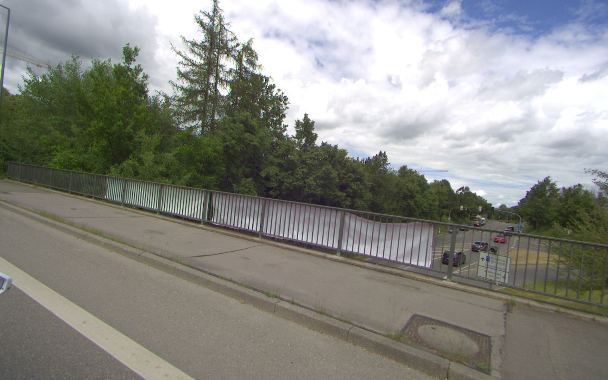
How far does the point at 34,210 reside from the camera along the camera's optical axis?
8.56m

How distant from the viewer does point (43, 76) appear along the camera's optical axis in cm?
2032

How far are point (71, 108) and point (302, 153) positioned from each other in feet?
55.2

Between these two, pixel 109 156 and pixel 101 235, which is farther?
pixel 109 156

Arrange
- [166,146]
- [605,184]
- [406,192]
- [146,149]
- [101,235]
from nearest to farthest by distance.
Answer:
[101,235] → [605,184] → [146,149] → [166,146] → [406,192]

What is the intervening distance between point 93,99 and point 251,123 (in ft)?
29.8

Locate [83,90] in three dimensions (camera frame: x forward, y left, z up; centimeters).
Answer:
(1839, 1309, 612)

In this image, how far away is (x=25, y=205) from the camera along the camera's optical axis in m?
9.67

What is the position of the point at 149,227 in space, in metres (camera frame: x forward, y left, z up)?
(8.41, 4.19, -0.74)

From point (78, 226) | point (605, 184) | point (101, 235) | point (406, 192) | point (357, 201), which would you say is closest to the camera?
point (101, 235)

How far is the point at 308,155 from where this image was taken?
2794 centimetres

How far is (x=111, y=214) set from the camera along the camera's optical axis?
990 cm

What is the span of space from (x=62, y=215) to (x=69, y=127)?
13013mm

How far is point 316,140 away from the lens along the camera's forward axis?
1204 inches

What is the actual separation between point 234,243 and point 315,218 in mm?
2007

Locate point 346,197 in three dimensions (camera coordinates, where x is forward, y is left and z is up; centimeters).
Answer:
(3419, -449, 10)

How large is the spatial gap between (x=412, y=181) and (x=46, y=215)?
47.6 meters

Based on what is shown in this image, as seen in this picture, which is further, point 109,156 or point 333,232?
point 109,156

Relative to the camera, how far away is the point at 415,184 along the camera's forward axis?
4923 centimetres

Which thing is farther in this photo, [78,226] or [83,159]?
[83,159]

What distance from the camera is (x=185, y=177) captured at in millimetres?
15981

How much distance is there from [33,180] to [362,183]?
1085 inches

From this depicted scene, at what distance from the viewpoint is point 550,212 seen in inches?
2849
